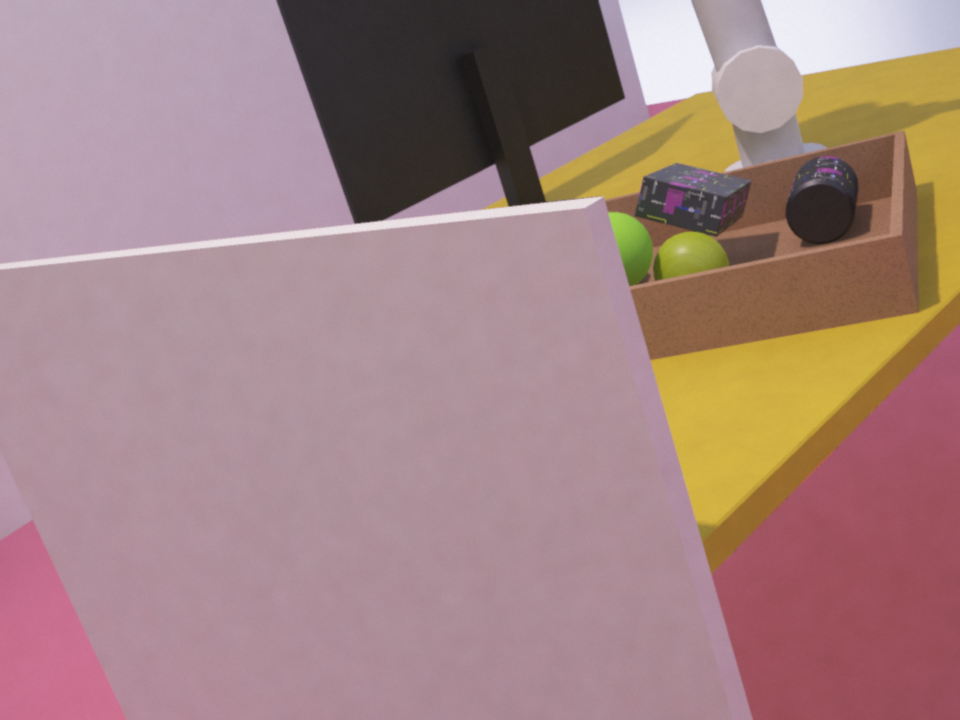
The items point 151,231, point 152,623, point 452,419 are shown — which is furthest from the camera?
point 151,231

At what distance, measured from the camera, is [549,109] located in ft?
6.376

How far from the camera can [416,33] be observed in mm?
1755

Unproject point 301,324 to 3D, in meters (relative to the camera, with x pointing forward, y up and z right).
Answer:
(1.025, 0.029, -0.145)

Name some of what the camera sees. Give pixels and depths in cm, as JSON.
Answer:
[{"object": "box", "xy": [693, 198], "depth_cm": 131.2}]

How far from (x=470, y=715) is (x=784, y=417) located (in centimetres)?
38.3

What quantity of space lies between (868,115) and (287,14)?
0.904 metres

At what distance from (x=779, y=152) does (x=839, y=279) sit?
55.0 cm

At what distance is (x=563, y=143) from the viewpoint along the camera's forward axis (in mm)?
5819

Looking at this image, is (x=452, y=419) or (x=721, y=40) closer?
(x=452, y=419)

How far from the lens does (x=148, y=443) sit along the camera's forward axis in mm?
1303

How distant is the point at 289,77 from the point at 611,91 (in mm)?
2622

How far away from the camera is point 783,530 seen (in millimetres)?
2222

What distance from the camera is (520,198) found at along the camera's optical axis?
1.865 meters

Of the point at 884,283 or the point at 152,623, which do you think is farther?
the point at 152,623

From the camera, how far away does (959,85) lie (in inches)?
75.97

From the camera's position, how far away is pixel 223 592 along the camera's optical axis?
1.340 meters

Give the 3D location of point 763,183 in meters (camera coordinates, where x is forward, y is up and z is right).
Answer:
(1.523, 0.214, 0.343)
